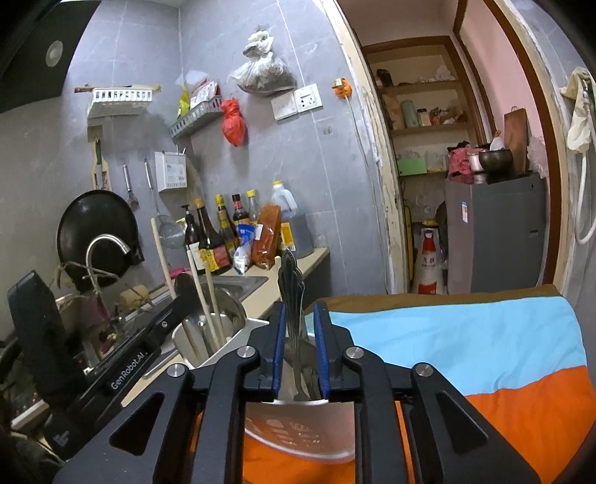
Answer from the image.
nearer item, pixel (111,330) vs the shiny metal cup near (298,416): The shiny metal cup near (298,416).
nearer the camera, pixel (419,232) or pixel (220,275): Pixel (220,275).
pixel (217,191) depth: 92.4 centimetres.
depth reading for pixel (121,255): 59.8 centimetres.
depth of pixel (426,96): 139.6 centimetres.
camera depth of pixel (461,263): 103.9 centimetres.
